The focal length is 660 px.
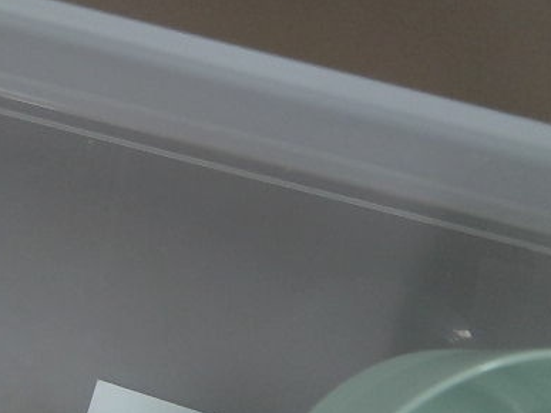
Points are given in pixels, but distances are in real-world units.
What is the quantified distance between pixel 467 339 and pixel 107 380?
0.421 ft

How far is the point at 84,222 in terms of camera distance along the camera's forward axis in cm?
23.0

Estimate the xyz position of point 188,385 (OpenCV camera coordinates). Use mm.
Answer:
(-31, 64, 231)

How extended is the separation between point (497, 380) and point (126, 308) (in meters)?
0.123

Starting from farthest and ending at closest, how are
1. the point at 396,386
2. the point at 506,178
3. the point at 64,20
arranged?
the point at 506,178 > the point at 396,386 > the point at 64,20

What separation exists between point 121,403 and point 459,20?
0.180 m

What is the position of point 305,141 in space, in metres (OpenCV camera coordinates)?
(0.010, -0.022, 0.229)

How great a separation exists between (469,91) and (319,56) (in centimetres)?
5.3

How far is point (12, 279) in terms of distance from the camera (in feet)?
0.750

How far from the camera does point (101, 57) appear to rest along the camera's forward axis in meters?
0.211

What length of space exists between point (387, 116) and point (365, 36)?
10.8cm

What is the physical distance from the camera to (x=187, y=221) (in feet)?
0.762

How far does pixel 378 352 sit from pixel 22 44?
16.0cm

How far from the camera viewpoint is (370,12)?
9.38 inches

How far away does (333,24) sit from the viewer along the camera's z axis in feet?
0.779

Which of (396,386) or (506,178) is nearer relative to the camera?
(396,386)

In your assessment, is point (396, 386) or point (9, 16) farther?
point (396, 386)

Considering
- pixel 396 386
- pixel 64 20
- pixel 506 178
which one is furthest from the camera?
pixel 506 178

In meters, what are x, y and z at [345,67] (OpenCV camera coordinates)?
(0.024, -0.048, 0.237)

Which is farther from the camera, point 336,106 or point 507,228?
point 507,228

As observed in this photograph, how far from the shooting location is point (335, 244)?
0.235 metres

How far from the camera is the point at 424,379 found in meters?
0.188

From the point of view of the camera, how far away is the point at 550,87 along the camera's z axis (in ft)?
0.791
